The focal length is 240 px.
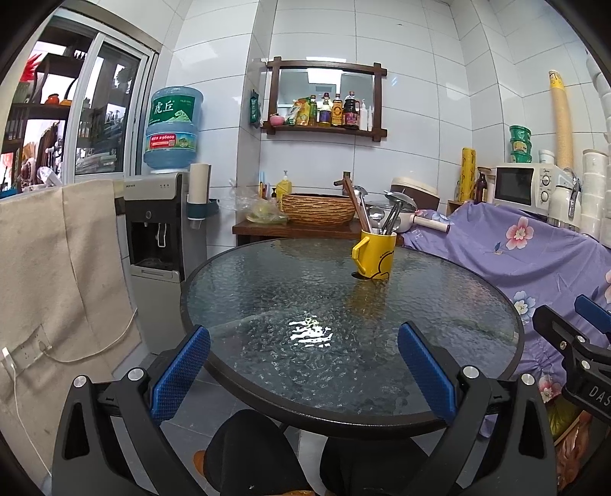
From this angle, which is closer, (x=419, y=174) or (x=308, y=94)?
(x=308, y=94)

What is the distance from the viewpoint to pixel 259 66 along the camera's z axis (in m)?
1.039

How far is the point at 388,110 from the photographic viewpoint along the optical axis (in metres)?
1.230

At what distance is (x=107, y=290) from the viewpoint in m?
0.742

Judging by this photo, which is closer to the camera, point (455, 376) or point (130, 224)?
point (455, 376)

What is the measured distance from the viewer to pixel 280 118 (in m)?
1.205

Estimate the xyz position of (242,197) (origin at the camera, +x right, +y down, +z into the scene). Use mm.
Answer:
(-289, -273, 1024)

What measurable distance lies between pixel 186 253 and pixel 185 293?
0.606 meters

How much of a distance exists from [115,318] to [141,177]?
25.36 inches

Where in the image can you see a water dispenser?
(160, 243)

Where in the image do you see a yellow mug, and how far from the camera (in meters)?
(374, 255), 0.505 meters

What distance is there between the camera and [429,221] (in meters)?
0.947

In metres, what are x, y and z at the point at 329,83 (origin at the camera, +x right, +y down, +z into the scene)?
(0.157, -1.116, 1.198)

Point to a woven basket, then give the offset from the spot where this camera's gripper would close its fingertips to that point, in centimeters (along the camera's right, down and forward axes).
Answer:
(319,208), offset (6.3, -25.1, 89.7)

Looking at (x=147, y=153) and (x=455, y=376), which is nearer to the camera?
(x=455, y=376)

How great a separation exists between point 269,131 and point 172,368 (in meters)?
1.474

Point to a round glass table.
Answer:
[267,290]

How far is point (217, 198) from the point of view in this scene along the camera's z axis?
1.060 m

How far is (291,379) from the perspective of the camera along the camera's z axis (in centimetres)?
23.3

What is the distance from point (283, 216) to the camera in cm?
110.0

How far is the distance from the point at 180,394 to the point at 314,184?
4.699 ft

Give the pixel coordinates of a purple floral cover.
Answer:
(515,243)
